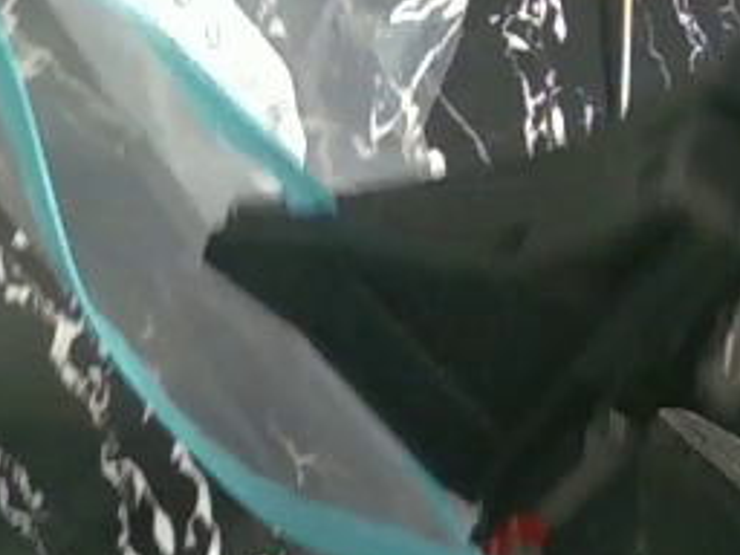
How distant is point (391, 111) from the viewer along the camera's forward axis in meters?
0.496

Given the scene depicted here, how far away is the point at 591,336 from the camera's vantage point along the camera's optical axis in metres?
0.218

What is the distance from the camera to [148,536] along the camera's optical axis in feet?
1.331

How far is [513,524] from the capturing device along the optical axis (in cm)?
24.5

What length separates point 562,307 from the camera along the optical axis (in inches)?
8.71

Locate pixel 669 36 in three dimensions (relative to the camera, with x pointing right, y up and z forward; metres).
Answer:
(0.151, 0.122, 0.641)

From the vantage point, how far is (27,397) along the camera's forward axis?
1.255ft

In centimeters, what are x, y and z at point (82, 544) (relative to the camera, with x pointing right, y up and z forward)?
(-9.1, -8.4, 38.9)

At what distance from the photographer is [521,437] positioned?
0.793 feet

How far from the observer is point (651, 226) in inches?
7.73

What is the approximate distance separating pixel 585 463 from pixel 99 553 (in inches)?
8.50

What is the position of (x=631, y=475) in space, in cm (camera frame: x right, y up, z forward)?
(4.5, -3.4, 21.9)

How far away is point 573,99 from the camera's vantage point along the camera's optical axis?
58.5 centimetres
